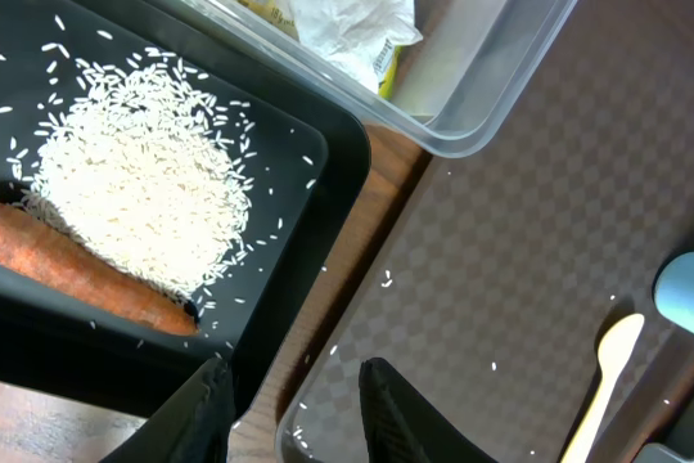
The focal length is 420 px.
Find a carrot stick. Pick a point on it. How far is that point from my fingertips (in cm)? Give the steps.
Where the fingertips would meet: pixel (288, 380), depth ≈ 9.5 cm
Carrot stick: pixel (1, 233), depth ≈ 19.2 cm
Forward = object depth - fingertip depth = 19.2 - 9.5 = 9.7 cm
Right of the fingertips ≈ -13.4 cm
Down from the fingertips ≈ -3.3 cm
Straight-line distance = √(forward² + right² + down²) = √(9.7² + (-13.4)² + (-3.3)²) = 16.9 cm
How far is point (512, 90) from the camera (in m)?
0.157
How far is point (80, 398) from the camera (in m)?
0.211
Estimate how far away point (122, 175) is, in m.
0.220
